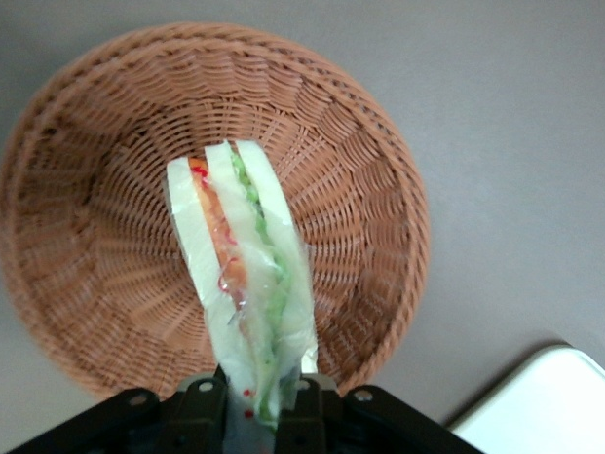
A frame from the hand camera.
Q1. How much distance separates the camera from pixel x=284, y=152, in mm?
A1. 280 millimeters

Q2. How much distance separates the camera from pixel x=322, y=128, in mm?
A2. 269 millimeters

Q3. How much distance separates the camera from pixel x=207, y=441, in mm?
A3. 87 millimeters

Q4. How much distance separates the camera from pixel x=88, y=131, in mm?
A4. 254 millimeters

